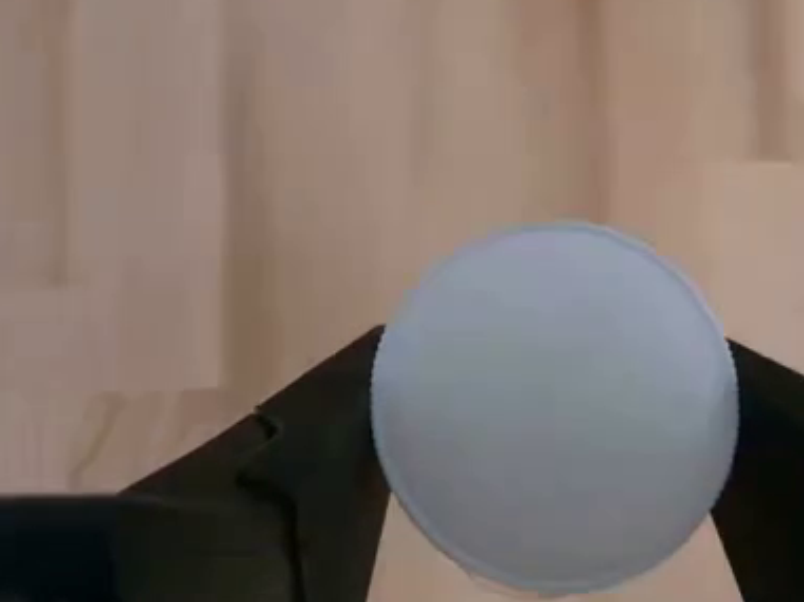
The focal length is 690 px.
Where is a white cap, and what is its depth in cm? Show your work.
Location: (556, 385)
Edges: (427, 277), (686, 537)
Apparent size = sqrt((686 - 427)^2 + (537 - 277)^2) = 367 px
Physical size ≈ 4.3 cm
Distance from the camera = focal length * physical size / apparent size = 690 * 4.3 / 367 = 8.1 cm
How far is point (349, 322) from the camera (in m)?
0.237
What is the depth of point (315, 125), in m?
0.239
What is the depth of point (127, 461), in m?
0.212
